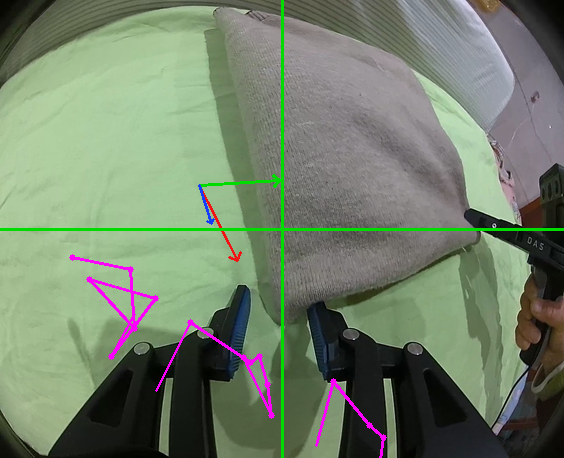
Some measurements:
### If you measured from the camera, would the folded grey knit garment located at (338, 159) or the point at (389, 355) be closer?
Comparing the folded grey knit garment located at (338, 159) with the point at (389, 355), the nearer to the camera is the point at (389, 355).

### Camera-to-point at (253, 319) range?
The z-distance from the camera to the point at (253, 319) is 0.119 m.

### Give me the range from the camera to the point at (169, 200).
From the lens, the point at (169, 200) is about 0.121 m away.

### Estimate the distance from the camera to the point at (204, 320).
The depth at the point at (204, 320) is 0.109 m.

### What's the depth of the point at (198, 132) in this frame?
In this image, the depth of the point at (198, 132) is roughly 0.138 m.

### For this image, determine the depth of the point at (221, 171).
In camera coordinates, the point at (221, 171) has a depth of 0.134 m.

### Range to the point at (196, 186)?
The point at (196, 186) sits 0.128 m from the camera.

